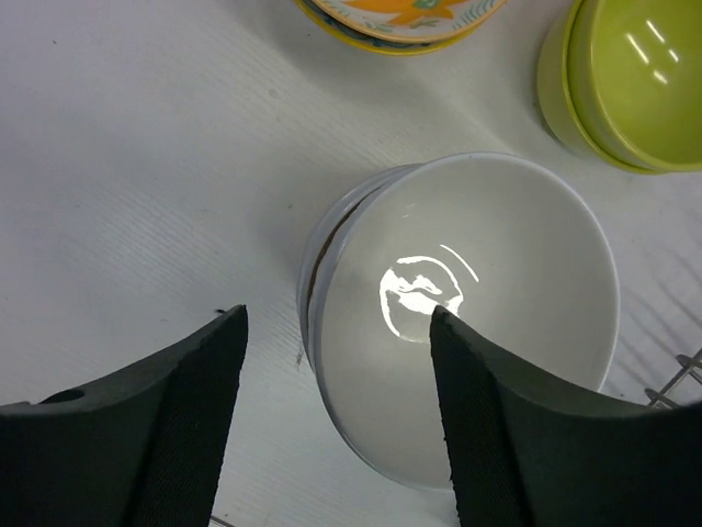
**Question:** So is the point at (517, 345) further from the camera than 30 centimetres, would you say?
**Answer:** No

**Question:** Could you tell me how far apart the point at (579, 189) and the point at (629, 87) really are?
**Answer:** 6.2 centimetres

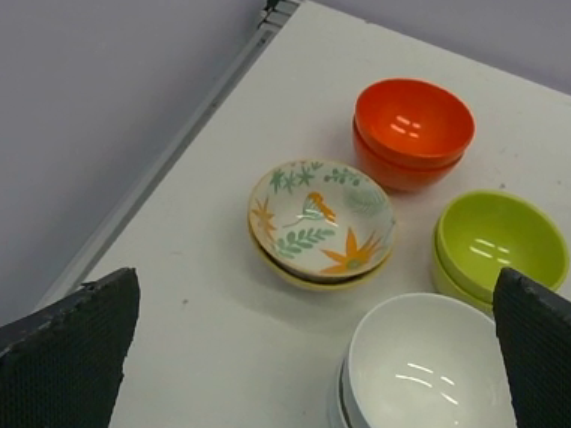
**Question:** So is the point at (101, 78) further from the camera than 110 centimetres, would you say?
**Answer:** No

**Question:** Could you tell me how far apart the point at (490, 77) and the point at (487, 9) really are?
**Answer:** 8.2 centimetres

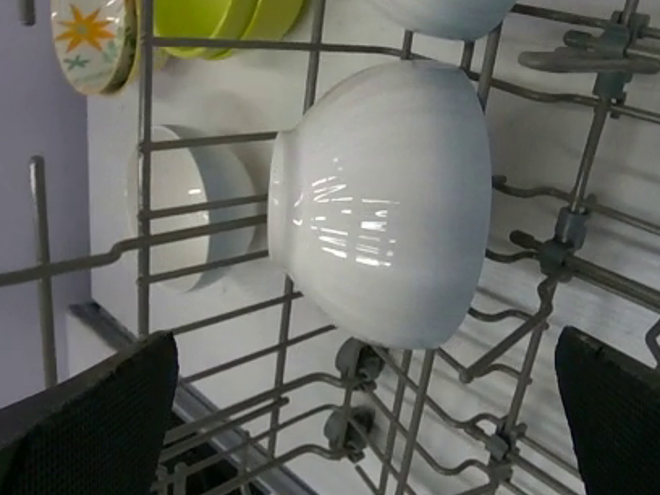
**Question:** So is the point at (191, 117) further from the camera than 90 centimetres, would you say?
**Answer:** No

**Question:** Could you tell me how far apart the point at (435, 285) and the point at (191, 117) really are?
**Answer:** 35.9 centimetres

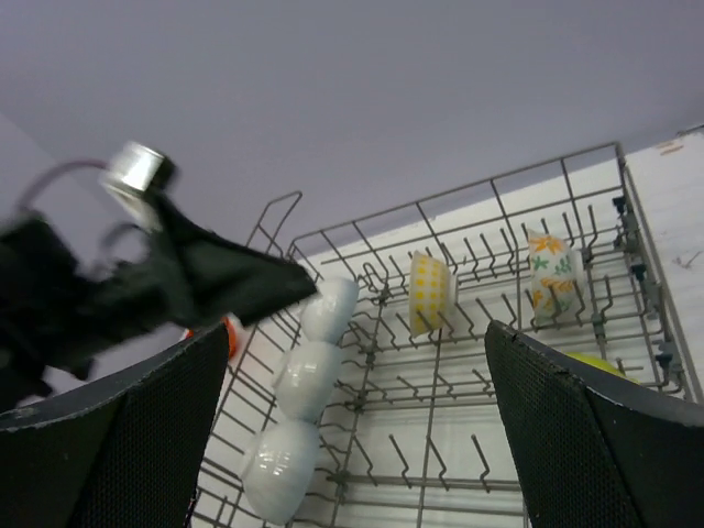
**Question:** So is the point at (649, 163) further from the camera than 100 centimetres, would you say?
**Answer:** No

**Question:** Could you tell me how far apart the point at (378, 42) and the point at (166, 318) really are?
**Answer:** 54.7 centimetres

